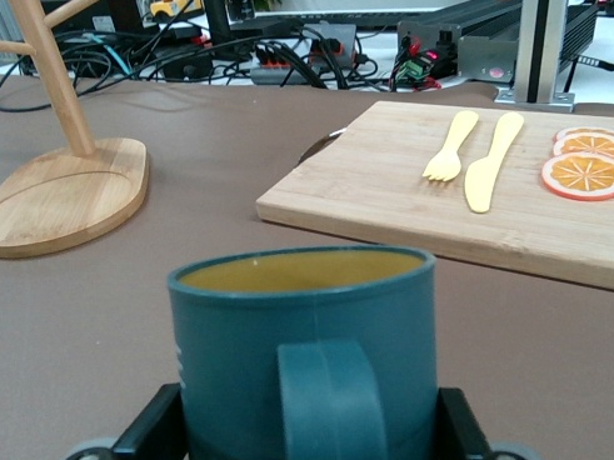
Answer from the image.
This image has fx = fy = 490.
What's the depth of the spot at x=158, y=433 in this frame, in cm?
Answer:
13.1 centimetres
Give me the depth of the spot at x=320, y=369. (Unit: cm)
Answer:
10.4 centimetres
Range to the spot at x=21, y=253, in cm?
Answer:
37.2 centimetres
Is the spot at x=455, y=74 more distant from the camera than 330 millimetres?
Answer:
yes
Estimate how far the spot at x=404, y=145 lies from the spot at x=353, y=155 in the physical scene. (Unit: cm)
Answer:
4.7 centimetres
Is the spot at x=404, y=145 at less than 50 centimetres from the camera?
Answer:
yes
